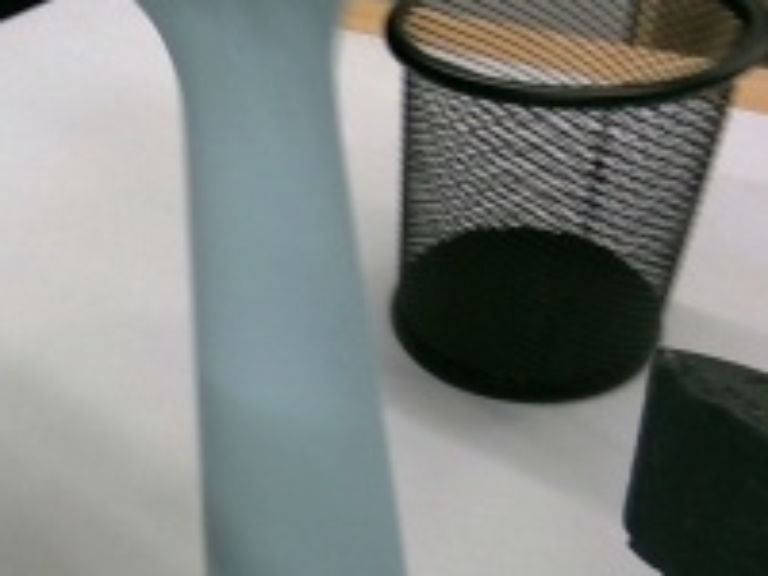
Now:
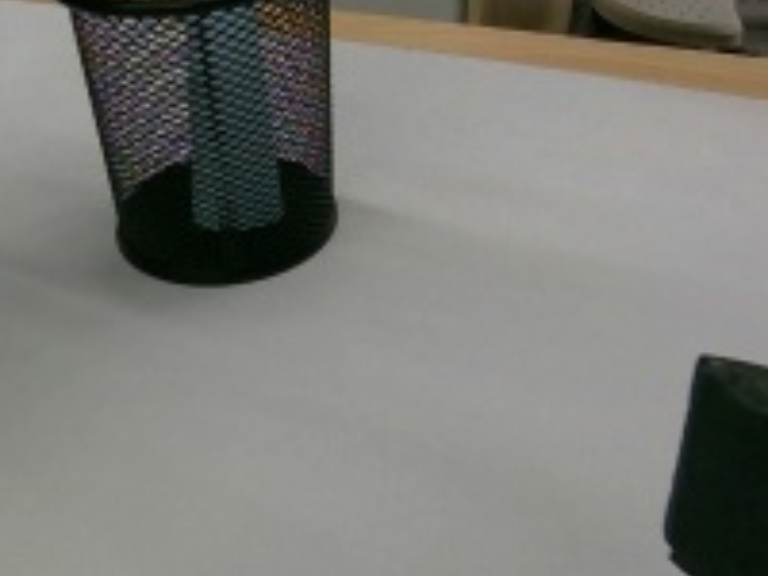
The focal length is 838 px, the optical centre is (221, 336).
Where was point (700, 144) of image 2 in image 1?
out of view
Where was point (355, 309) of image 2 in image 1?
hidden
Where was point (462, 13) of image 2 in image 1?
[634, 16]
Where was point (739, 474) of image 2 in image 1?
on the gripper
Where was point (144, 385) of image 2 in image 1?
[442, 524]
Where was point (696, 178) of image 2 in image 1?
out of view
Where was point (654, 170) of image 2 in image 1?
out of view
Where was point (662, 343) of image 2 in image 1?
out of view
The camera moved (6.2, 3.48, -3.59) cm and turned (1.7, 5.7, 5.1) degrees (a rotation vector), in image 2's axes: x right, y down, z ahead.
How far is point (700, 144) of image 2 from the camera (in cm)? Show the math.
In image 1: out of view, so can't triangulate
Depth by eye ≈ 32.2 cm
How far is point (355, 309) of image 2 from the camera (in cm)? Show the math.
In image 1: hidden, so can't triangulate
Depth by eye ≈ 26.7 cm
